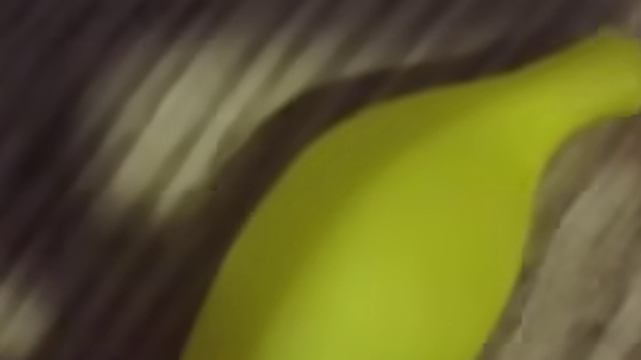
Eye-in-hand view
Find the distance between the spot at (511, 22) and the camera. 14.6 cm
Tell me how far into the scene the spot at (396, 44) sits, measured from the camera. 14.5 cm
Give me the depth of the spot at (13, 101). 13.9 cm
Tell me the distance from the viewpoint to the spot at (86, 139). 14.1 cm
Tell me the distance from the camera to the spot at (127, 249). 14.4 cm
